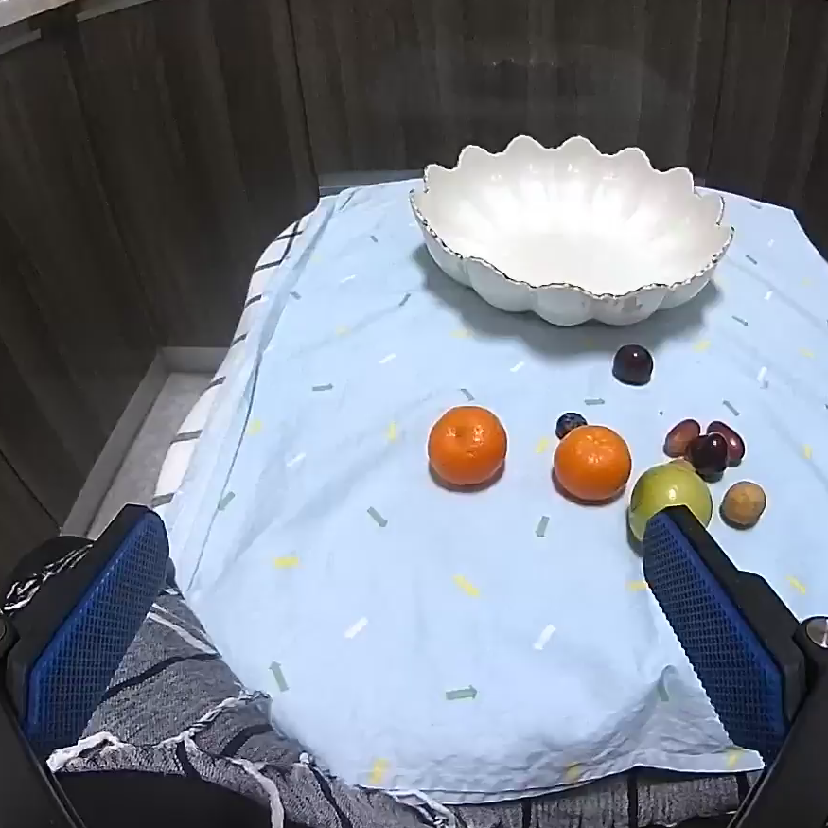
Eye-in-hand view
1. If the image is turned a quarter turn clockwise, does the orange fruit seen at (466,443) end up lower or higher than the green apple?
higher
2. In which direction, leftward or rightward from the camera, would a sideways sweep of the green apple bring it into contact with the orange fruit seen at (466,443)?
leftward
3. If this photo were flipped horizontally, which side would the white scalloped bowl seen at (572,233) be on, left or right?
left
